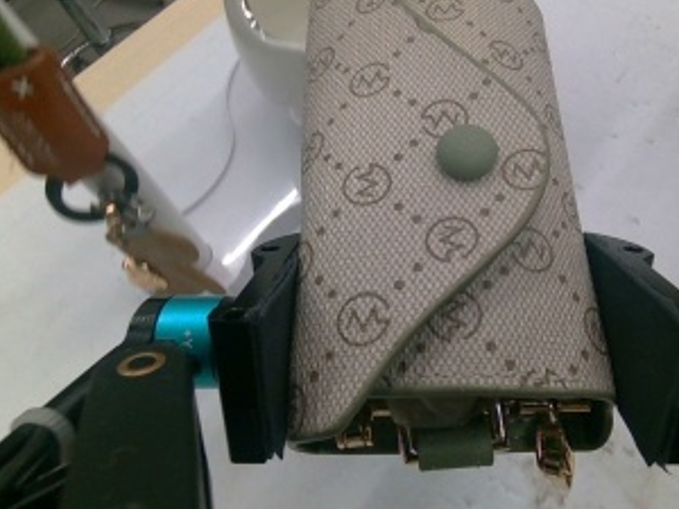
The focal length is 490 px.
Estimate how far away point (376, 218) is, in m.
0.076
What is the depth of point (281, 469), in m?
0.197
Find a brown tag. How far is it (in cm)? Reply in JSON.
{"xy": [28, 100], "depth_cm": 13.1}
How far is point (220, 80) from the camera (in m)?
0.305
